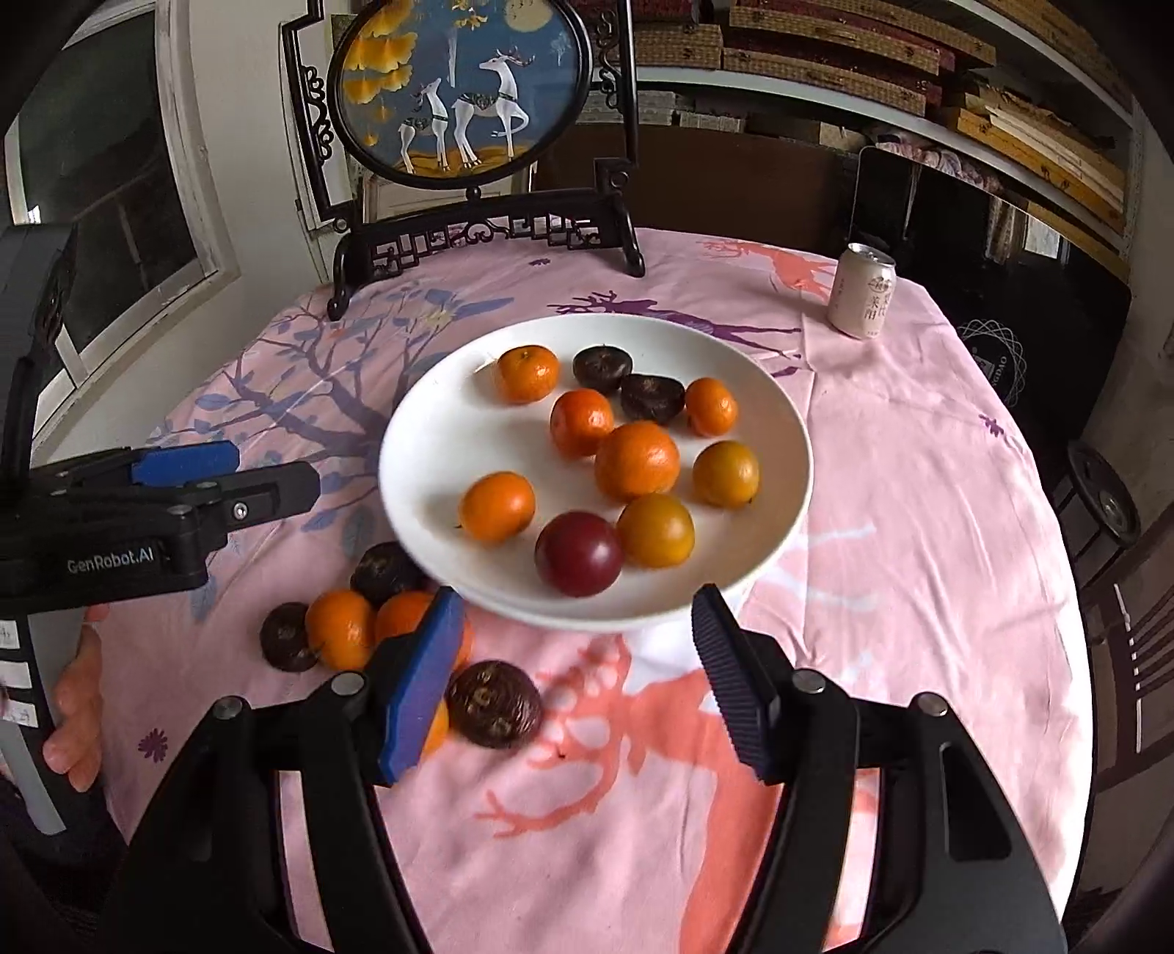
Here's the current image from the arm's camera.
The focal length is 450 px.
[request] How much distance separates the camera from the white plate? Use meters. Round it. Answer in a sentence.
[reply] From the viewpoint of this photo, the white plate is 0.29 m away.
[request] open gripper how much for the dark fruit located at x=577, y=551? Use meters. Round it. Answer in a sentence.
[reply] To fit around the dark fruit located at x=577, y=551, the fingers should spread 0.04 m.
